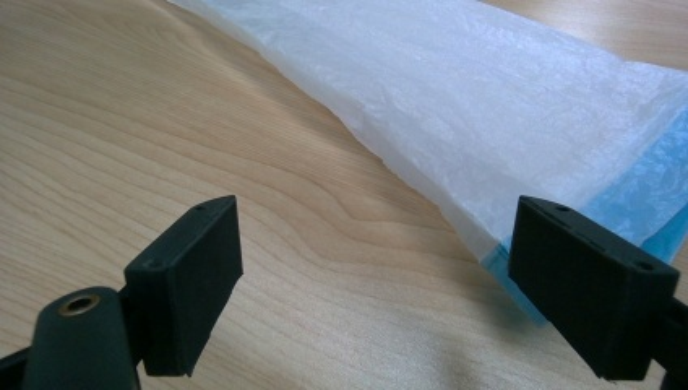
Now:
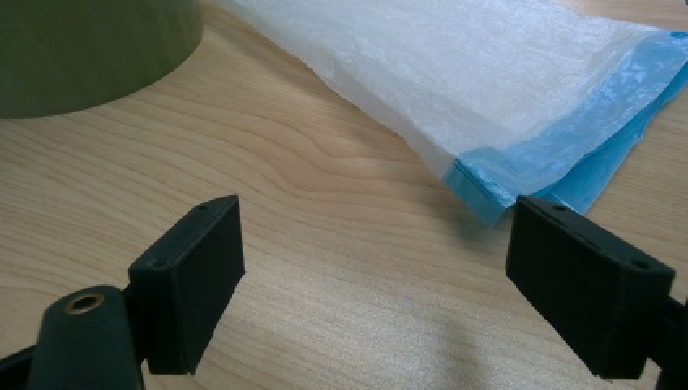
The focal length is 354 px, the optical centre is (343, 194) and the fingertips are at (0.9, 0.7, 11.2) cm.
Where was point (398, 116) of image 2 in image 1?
[433, 185]
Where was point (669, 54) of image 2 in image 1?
out of view
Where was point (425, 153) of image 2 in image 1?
[464, 231]
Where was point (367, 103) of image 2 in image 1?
[399, 165]
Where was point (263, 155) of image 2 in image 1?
[285, 215]
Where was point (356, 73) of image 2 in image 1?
[387, 132]
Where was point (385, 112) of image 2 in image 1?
[419, 179]
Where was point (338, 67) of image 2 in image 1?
[367, 122]
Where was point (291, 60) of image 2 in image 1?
[315, 105]
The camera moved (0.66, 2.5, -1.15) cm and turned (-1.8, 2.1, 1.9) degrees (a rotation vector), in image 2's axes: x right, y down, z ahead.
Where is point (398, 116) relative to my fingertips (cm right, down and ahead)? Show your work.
Same point in image 1: (433, 185)
Lens distortion: small
With the camera's turn undone = (433, 185) rotated by (1.8, -2.1, -1.9) degrees = (419, 171)
Shift in y = 171 - 116 = 55 px
Pixels from centre = 171 - 194 = -23 px
Depth = (focal length × move down - pixels from centre × move ahead) / shift = (354 × 2.5 - (-23) × (-1.15)) / 55 = (885 - 26.45) / 55 = 858.55 / 55 = 15.6 cm
Right of the camera = (x - centre x) × depth / focal length = (398 - 343) × 15.6 / 354 = 2.4 cm
Down from the camera = (y - centre y) × depth / focal length = (116 - 194) × 15.6 / 354 = -3.4 cm
From the fingertips = (right, down, depth) - fingertips = (2.4, -3.4, 15.6) - (0.9, 0.7, 11.2) = (1.5, -4.1, 4.4) cm
Between the fingers? no
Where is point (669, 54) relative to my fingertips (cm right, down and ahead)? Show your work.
Same point in image 1: out of view, so can't triangulate
Depth ≈ 19.9 cm
Right of the camera ≈ 18.5 cm
Down from the camera ≈ -7.9 cm
From the fingertips = (right, down, depth) - fingertips = (18.5, -7.9, 19.9) - (0.9, 0.7, 11.2) = (17.6, -8.6, 8.7) cm
Between the fingers? no
